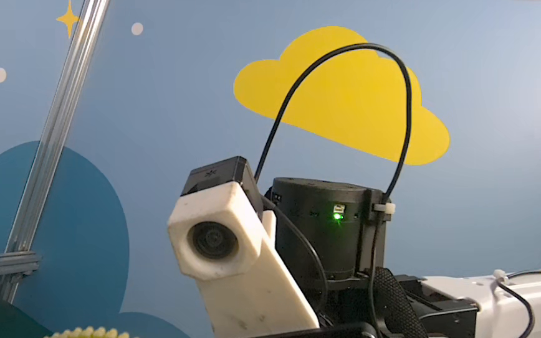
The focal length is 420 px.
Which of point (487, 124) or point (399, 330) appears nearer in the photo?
point (399, 330)

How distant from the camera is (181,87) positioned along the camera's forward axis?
2.463 ft

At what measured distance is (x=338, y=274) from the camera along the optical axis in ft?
0.877

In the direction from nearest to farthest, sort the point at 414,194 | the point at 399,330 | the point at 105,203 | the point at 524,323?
the point at 399,330 < the point at 524,323 < the point at 414,194 < the point at 105,203

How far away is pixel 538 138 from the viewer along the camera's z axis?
0.694 meters

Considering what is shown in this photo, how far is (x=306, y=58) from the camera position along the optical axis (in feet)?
2.406

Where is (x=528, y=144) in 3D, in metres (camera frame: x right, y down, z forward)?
(0.357, -0.031, 0.694)

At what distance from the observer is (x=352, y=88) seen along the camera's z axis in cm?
72.1

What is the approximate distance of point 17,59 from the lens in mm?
638

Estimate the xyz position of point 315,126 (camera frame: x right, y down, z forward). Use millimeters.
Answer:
(65, -63, 720)

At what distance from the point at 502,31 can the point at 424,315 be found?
0.556 meters

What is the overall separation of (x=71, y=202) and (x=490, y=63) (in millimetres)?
734

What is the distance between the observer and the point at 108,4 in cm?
78.1

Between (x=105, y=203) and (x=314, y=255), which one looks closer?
(x=314, y=255)

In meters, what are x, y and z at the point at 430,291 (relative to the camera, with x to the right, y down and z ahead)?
(0.109, 0.082, 0.326)

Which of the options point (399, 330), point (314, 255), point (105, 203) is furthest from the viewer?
point (105, 203)

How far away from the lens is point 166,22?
0.766 m

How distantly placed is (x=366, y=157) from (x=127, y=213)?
1.386ft

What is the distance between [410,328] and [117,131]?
0.625m

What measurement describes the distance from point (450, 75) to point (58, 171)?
698 millimetres

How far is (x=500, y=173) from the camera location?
692 millimetres

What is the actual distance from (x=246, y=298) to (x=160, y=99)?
24.14 inches

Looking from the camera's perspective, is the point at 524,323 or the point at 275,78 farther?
the point at 275,78
